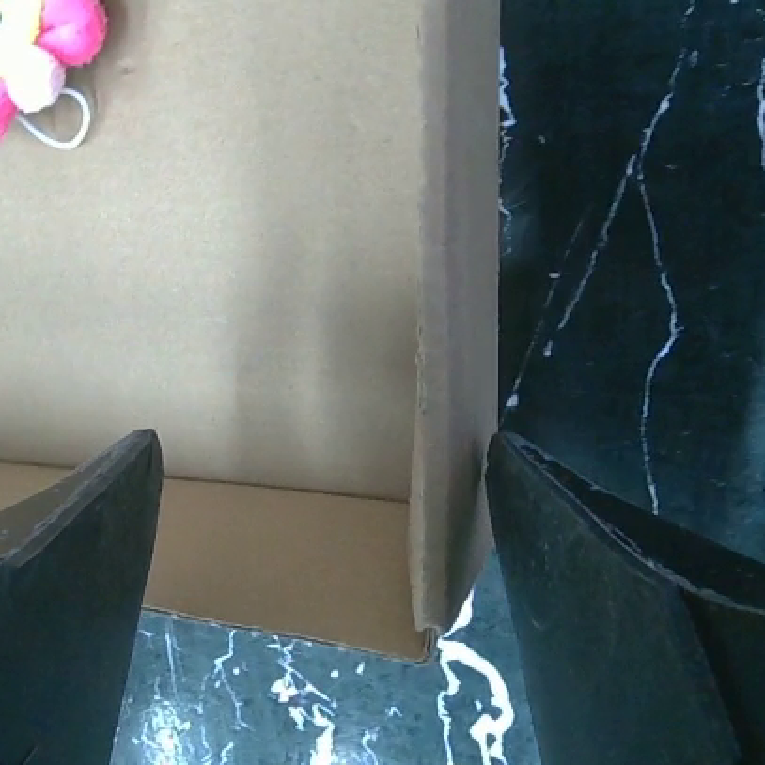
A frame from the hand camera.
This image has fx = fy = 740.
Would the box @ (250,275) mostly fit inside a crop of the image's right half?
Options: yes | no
no
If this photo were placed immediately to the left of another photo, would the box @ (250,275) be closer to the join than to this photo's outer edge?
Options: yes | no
no
